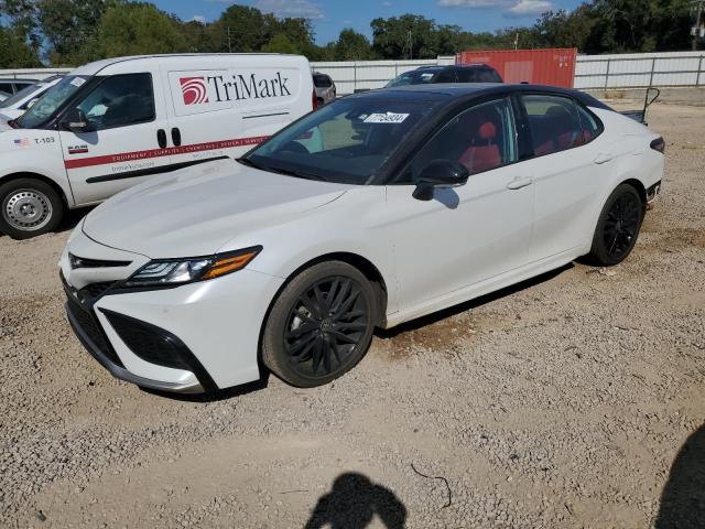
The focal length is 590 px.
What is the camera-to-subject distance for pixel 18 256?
5773mm

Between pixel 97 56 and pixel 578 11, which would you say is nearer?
pixel 97 56

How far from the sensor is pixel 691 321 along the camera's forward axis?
4078 mm

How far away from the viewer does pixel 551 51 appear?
2792 centimetres

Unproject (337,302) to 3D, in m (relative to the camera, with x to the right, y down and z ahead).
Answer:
(-0.08, 0.21, 3.21)

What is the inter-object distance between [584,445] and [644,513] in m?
0.44

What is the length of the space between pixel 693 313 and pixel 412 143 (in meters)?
2.45

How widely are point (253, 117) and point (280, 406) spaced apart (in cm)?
501

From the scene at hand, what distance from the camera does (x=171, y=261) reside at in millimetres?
2785

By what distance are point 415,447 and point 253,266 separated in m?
1.18

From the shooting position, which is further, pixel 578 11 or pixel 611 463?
pixel 578 11

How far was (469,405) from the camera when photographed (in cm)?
317

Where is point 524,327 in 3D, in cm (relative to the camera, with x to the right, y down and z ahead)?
(119, 44, 404)

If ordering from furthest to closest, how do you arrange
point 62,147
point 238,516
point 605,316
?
1. point 62,147
2. point 605,316
3. point 238,516

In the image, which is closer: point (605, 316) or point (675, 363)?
point (675, 363)

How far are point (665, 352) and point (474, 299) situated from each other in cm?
129

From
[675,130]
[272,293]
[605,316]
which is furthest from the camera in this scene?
[675,130]

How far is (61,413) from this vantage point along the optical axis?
3.18m

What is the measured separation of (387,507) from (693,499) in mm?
1299

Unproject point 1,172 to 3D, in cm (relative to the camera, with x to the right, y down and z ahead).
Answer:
(-360, -94, 601)

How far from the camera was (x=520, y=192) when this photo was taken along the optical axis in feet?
12.8

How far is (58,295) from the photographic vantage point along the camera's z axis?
4707 mm

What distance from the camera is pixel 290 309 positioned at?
299 centimetres
